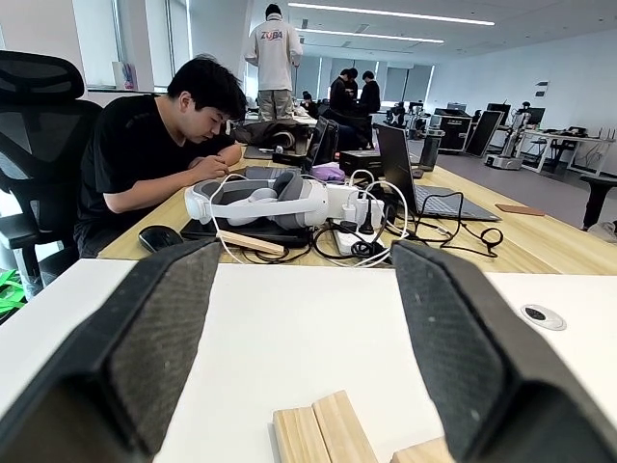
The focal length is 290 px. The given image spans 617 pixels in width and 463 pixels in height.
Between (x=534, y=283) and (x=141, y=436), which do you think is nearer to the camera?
(x=141, y=436)

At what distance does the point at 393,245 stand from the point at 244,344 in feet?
1.010

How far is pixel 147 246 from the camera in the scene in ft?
1.775

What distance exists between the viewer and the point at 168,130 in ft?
3.110

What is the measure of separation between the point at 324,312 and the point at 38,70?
1.319 metres

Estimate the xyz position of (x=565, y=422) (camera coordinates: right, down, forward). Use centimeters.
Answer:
(3.9, 2.8, 4.4)

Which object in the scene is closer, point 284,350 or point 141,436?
point 141,436

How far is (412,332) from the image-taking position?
0.280 feet

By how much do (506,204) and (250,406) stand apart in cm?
107.6

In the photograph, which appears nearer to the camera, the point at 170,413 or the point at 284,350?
the point at 170,413

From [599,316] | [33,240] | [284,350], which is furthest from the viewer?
[33,240]

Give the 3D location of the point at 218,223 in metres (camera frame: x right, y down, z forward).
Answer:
(-0.174, -0.031, 0.576)

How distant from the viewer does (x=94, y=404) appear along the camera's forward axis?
5.2 centimetres

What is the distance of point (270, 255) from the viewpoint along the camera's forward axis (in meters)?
0.569

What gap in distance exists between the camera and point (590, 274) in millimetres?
591

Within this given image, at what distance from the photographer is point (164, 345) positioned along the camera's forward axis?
0.223 feet

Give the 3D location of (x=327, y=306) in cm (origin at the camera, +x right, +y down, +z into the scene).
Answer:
(3.1, 10.1, 43.4)

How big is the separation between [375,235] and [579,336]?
34.9 cm

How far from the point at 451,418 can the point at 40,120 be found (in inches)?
57.62

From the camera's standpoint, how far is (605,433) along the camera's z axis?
39 millimetres

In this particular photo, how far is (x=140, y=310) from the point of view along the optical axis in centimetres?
6.0

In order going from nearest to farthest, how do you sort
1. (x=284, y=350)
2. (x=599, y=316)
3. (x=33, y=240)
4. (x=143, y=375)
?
(x=143, y=375) < (x=284, y=350) < (x=599, y=316) < (x=33, y=240)

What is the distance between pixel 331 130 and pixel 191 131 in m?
0.510
